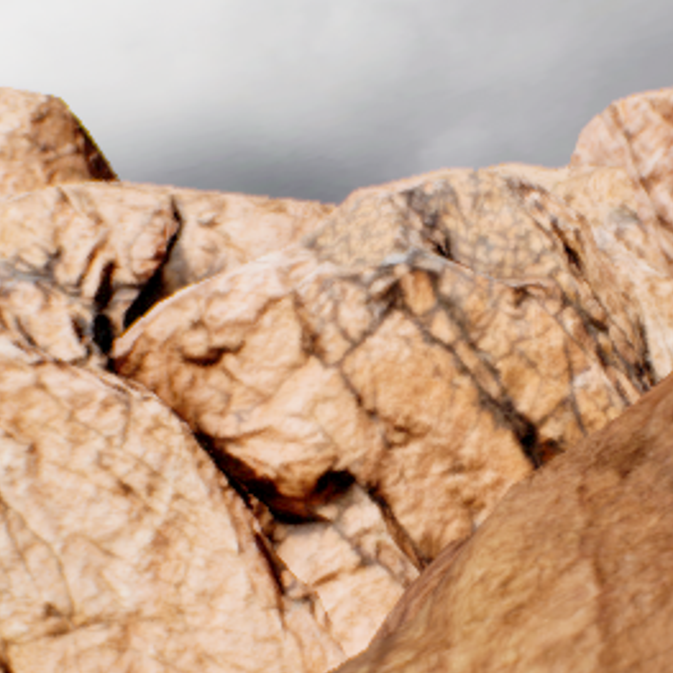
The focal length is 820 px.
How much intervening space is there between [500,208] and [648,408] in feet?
104

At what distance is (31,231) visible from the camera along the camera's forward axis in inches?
1299

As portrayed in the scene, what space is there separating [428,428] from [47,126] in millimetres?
43314

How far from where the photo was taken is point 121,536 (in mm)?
26449

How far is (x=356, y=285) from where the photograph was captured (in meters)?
32.9

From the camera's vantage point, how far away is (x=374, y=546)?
2844cm

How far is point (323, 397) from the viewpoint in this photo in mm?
30551

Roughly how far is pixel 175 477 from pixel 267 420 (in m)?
3.94

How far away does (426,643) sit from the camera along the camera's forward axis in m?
3.75

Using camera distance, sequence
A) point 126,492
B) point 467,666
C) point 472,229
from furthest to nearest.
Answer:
point 472,229 → point 126,492 → point 467,666

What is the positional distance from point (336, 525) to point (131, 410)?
7966 mm

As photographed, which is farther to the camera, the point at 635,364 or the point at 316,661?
the point at 635,364

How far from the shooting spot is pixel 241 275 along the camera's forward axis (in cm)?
3327

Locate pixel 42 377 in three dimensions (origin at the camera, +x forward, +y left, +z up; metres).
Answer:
(28.11, 9.01, -1.49)

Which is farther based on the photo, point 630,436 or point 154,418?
point 154,418

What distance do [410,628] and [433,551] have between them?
88.5 feet

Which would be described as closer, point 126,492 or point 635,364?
point 126,492

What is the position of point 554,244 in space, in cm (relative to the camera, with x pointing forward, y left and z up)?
(3583, -975, 402)

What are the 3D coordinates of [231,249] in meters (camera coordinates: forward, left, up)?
(37.18, 4.15, 3.51)

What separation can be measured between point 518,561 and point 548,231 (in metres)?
33.9

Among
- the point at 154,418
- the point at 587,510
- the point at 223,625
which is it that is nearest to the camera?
the point at 587,510

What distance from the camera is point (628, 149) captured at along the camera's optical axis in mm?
48945

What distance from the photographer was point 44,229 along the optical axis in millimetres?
33052
